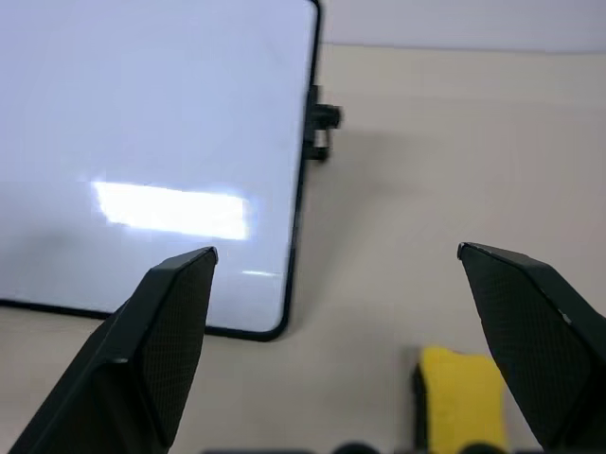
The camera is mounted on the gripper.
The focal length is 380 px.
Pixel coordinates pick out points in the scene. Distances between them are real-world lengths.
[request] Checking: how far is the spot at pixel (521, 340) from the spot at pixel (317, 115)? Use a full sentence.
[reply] distance from the spot at pixel (521, 340) to the spot at pixel (317, 115) is roughly 16.8 cm
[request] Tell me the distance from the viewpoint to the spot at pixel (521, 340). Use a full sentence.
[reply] From where the picture was taken, the spot at pixel (521, 340) is about 7.7 cm away.
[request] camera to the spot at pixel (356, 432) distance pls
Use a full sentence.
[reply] The camera is separated from the spot at pixel (356, 432) by 16.7 cm.
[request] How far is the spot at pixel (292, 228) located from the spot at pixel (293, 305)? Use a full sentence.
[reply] The distance of the spot at pixel (292, 228) from the spot at pixel (293, 305) is about 4.2 cm.
